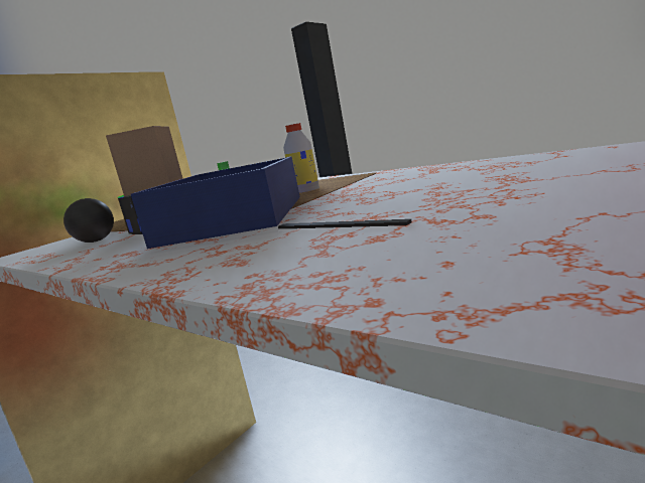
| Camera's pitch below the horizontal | 14° |
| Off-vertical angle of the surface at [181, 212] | 0° |
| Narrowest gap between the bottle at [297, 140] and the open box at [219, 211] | 63 millimetres |
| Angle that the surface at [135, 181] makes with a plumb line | 0° |
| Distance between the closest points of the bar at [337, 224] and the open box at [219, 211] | 9 millimetres |
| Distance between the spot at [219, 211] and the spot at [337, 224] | 161 millimetres |
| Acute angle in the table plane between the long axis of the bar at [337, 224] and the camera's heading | 51° |
